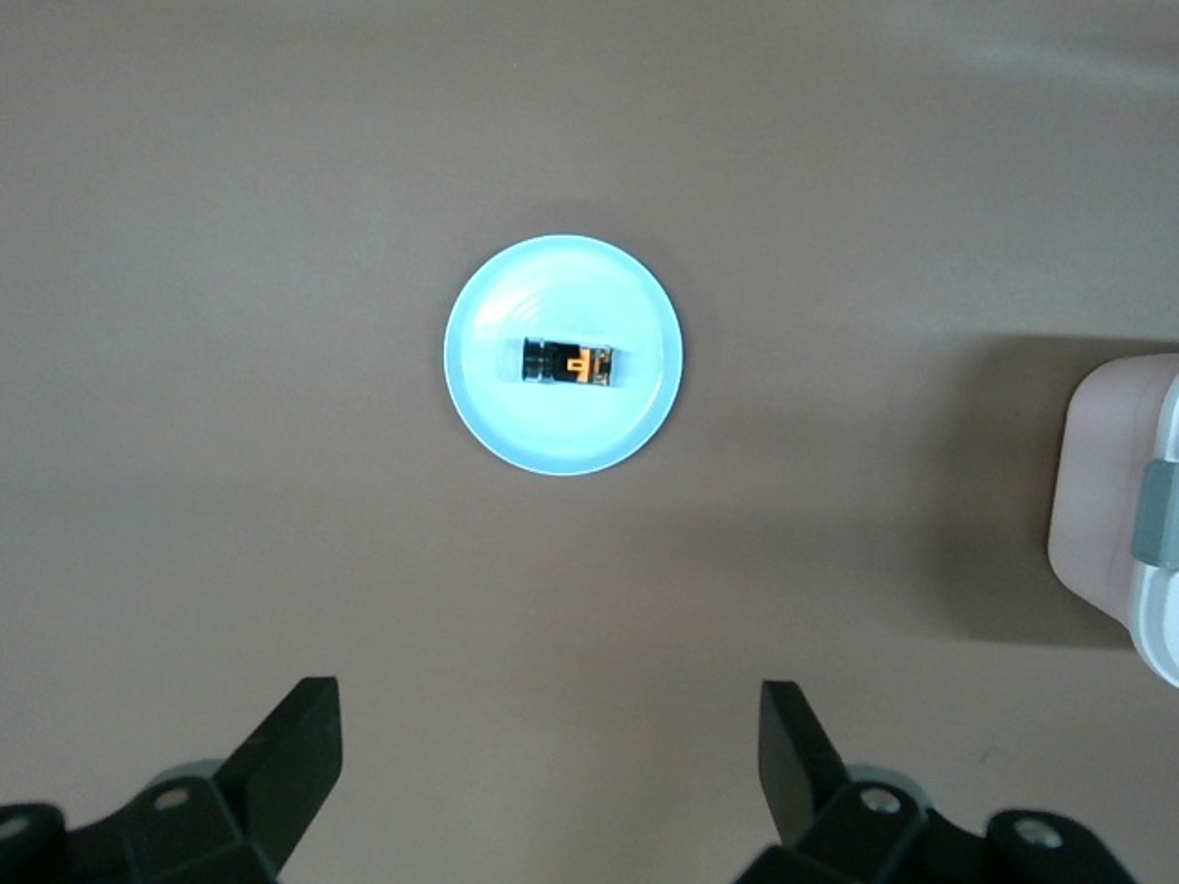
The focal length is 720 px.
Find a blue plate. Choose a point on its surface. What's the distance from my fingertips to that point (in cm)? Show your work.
Where the fingertips would meet: pixel (550, 719), depth ≈ 16.4 cm
Blue plate: pixel (638, 395), depth ≈ 57.0 cm
Ahead = object depth - fingertip depth = 57.0 - 16.4 = 40.6 cm
Right of the fingertips ≈ 4.4 cm
Down from the fingertips ≈ -10.6 cm
Total distance = √(ahead² + right² + down²) = √(40.6² + 4.4² + (-10.6)²) = 42.2 cm
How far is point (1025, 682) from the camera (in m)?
0.606
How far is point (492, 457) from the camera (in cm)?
58.4
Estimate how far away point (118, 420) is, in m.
0.582
